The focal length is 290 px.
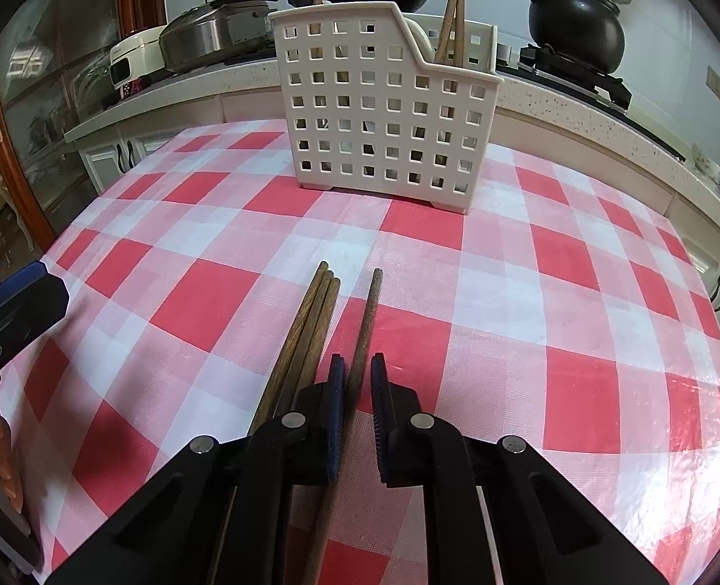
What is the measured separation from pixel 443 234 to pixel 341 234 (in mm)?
69

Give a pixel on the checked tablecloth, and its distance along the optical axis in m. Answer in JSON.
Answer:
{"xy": [545, 311], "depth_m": 0.150}

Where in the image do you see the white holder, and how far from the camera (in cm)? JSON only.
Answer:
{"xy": [383, 116], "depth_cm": 16.6}

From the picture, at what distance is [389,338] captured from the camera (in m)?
0.14

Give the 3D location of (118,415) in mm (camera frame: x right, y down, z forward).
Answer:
(-130, 66, 108)

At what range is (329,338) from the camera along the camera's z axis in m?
0.14

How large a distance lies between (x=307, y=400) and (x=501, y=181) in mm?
260

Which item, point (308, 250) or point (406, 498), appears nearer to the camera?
point (406, 498)

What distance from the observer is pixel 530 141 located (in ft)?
0.92

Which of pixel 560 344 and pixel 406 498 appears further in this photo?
pixel 560 344

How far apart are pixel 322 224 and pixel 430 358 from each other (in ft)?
0.38

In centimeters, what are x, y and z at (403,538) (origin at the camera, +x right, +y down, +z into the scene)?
(1.7, 9.4, 8.3)

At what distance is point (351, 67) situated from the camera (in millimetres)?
143

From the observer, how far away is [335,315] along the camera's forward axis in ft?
0.49

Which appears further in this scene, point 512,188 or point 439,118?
point 512,188

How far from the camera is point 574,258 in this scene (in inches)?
7.05

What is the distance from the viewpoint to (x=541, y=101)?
229mm

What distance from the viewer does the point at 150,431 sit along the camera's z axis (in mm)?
106

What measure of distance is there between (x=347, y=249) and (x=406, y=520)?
150mm
